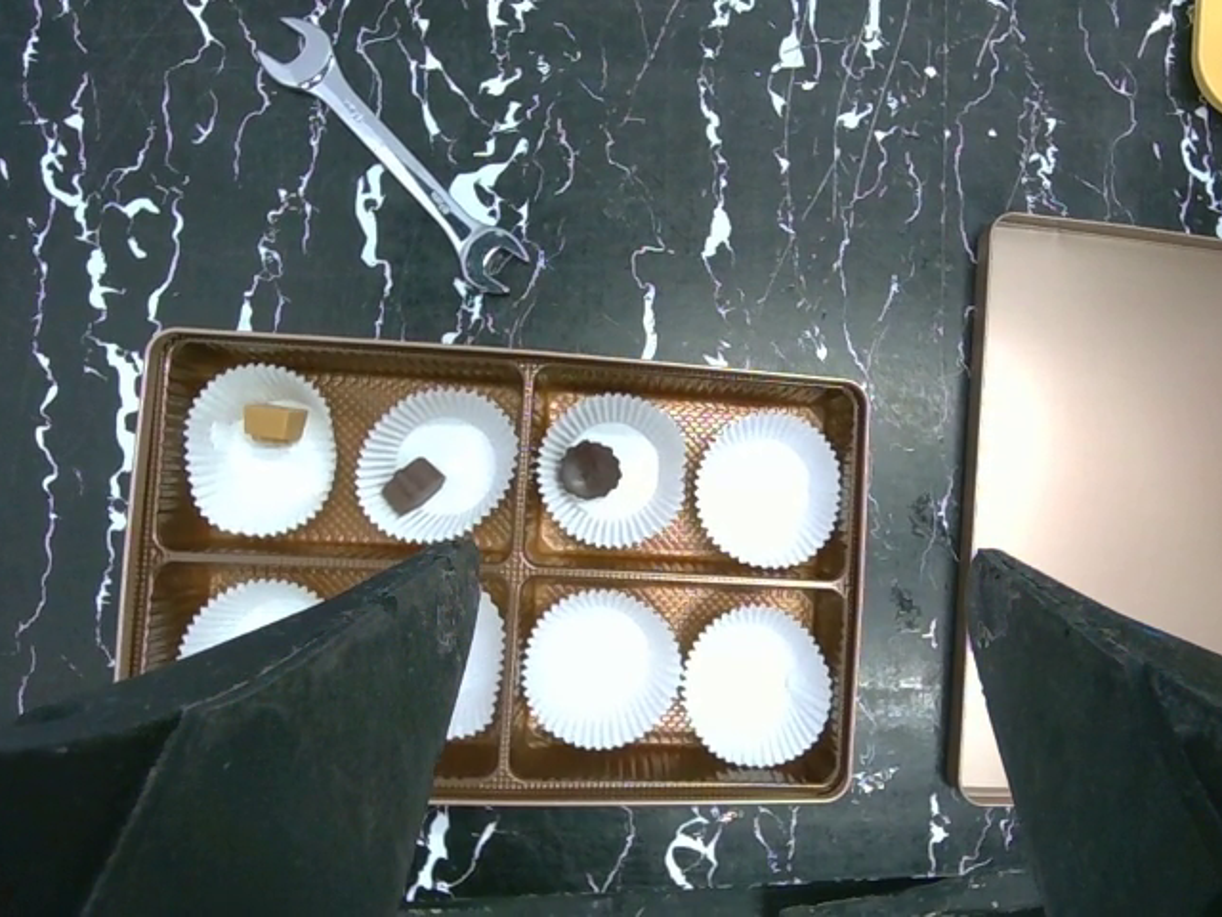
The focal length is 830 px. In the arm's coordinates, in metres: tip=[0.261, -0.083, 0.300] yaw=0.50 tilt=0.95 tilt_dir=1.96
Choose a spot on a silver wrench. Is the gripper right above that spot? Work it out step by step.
Silver wrench: pixel (310, 75)
Where the gripper would land: (644, 539)
Error right in the image ≈ -0.170 m
Error up in the image ≈ 0.231 m
Image right, in the arm's axes = (cos(yaw), sin(yaw)) = (cos(0.50), sin(0.50)) = (0.878, 0.479)
Image up, in the arm's axes = (-sin(yaw), cos(yaw)) = (-0.479, 0.878)
Move = error right · image right + error up · image up = -0.170 · (0.878, 0.479) + 0.231 · (-0.479, 0.878) = (-0.260, 0.121) m
New position = tip + move = (0.261, -0.083) + (-0.260, 0.121) = (0.001, 0.038) m
Distance to move = √((-0.260)² + 0.121²) = 0.287 m
Lined up (within 0.02 m)? 0.287 ≥ 0.02, so no
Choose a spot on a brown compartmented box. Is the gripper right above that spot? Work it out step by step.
Brown compartmented box: pixel (506, 765)
Where the gripper would land: (644, 539)
Error right in the image ≈ -0.061 m
Error up in the image ≈ -0.101 m
Image right, in the arm's axes = (cos(yaw), sin(yaw)) = (cos(0.50), sin(0.50)) = (0.878, 0.479)
Image up, in the arm's axes = (-sin(yaw), cos(yaw)) = (-0.479, 0.878)
Move = error right · image right + error up · image up = -0.061 · (0.878, 0.479) + (-0.101) · (-0.479, 0.878) = (-0.005, -0.118) m
New position = tip + move = (0.261, -0.083) + (-0.005, -0.118) = (0.256, -0.201) m
Distance to move = √((-0.005)² + (-0.118)²) = 0.118 m
Lined up (within 0.02 m)? 0.118 ≥ 0.02, so no
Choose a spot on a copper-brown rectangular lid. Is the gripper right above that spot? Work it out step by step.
Copper-brown rectangular lid: pixel (1142, 325)
Where the gripper would land: (644, 539)
Error right in the image ≈ 0.285 m
Error up in the image ≈ 0.123 m
Image right, in the arm's axes = (cos(yaw), sin(yaw)) = (cos(0.50), sin(0.50)) = (0.878, 0.479)
Image up, in the arm's axes = (-sin(yaw), cos(yaw)) = (-0.479, 0.878)
Move = error right · image right + error up · image up = 0.285 · (0.878, 0.479) + 0.123 · (-0.479, 0.878) = (0.191, 0.245) m
New position = tip + move = (0.261, -0.083) + (0.191, 0.245) = (0.452, 0.162) m
Distance to move = √(0.191² + 0.245²) = 0.311 m
Lined up (within 0.02 m)? 0.311 ≥ 0.02, so no
